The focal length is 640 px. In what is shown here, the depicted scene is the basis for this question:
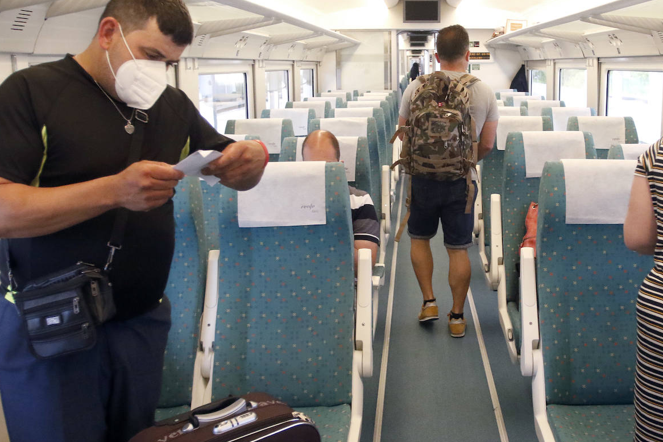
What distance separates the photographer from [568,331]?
2.38 m

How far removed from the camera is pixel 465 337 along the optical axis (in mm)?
4210

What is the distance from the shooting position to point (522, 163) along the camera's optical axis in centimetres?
344

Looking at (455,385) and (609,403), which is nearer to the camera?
(609,403)

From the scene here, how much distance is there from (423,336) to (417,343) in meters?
0.14

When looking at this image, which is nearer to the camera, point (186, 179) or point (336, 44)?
point (186, 179)

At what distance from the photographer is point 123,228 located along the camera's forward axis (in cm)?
157

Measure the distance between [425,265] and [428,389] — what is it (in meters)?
0.91

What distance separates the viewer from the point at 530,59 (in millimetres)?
13497

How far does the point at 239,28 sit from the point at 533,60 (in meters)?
9.65

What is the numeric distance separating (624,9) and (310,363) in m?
4.69

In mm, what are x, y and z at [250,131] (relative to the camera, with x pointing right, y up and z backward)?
(-679, 749, -5337)

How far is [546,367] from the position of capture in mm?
2346

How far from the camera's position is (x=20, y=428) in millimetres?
1559

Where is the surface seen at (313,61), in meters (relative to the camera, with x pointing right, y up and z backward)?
(-0.39, 3.38, -13.45)

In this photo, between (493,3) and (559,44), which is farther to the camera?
(493,3)

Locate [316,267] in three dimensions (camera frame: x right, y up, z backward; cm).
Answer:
(-6, -18, -248)

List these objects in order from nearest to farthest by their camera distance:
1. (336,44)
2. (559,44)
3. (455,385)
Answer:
1. (455,385)
2. (559,44)
3. (336,44)

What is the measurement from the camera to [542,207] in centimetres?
240

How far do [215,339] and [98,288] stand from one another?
102cm

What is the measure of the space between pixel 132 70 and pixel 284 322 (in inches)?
48.3

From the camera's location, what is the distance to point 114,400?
1687mm

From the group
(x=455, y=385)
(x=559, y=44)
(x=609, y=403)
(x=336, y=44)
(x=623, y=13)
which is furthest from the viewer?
(x=336, y=44)
